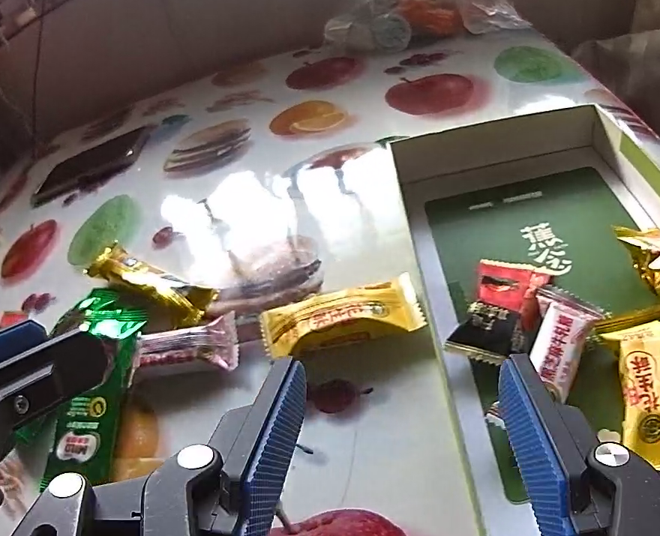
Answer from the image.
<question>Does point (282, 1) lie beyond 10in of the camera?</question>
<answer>yes</answer>
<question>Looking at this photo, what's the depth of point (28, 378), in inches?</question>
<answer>4.3in</answer>
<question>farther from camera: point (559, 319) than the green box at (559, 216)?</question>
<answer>no</answer>
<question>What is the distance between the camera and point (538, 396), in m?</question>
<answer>0.092m</answer>
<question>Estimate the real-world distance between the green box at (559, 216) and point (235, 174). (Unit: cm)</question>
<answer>25.9cm</answer>
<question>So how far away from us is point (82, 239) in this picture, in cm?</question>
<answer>38.9cm</answer>
